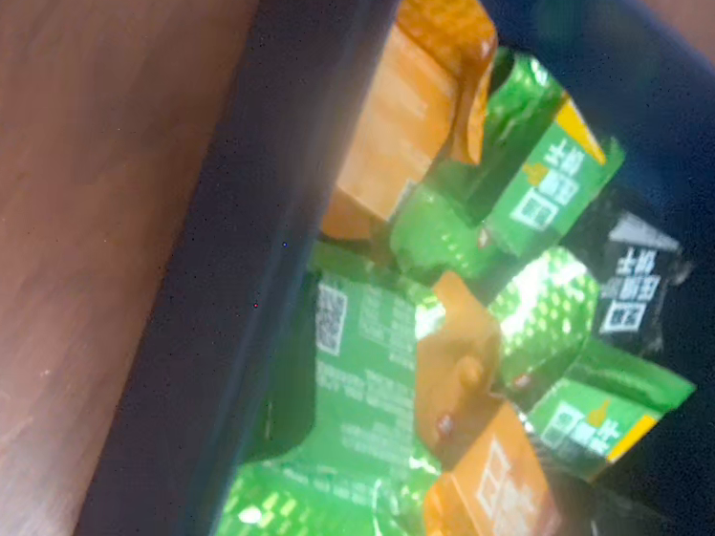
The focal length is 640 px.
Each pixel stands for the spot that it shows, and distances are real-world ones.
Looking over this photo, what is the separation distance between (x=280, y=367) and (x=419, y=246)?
59 mm

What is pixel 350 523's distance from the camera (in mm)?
156

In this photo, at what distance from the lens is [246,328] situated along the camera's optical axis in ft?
0.405

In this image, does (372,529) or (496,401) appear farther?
(496,401)

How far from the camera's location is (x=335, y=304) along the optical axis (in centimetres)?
14.8

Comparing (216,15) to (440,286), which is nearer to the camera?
(216,15)

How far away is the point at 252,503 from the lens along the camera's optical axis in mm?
140

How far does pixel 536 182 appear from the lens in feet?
0.654

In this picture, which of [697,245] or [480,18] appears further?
[697,245]

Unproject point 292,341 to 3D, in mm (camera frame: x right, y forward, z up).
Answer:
(-16, 144, -15)

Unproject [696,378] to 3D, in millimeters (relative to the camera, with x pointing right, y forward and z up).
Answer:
(111, 248, -34)

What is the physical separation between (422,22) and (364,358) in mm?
83

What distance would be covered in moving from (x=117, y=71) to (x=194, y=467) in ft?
0.291

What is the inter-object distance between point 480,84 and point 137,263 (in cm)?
9.8

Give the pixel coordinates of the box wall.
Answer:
(201, 247)

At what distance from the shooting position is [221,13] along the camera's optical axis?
15.9 centimetres

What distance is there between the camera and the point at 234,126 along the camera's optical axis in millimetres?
155

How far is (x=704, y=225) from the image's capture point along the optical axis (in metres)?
0.251
